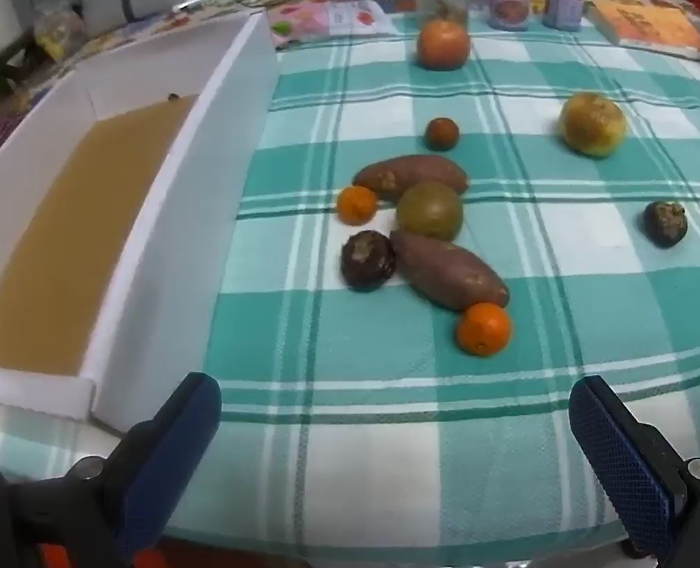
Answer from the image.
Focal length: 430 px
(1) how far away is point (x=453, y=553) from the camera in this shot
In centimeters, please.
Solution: About 19.7 cm from the camera.
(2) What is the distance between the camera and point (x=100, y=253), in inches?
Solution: I'd say 14.1 in.
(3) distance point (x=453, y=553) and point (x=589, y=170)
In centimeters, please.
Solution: 33.6 cm
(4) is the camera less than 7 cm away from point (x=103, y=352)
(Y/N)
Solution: N
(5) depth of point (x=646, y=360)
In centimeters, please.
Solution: It's 22.9 cm away.
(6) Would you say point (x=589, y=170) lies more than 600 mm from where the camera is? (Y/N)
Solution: N
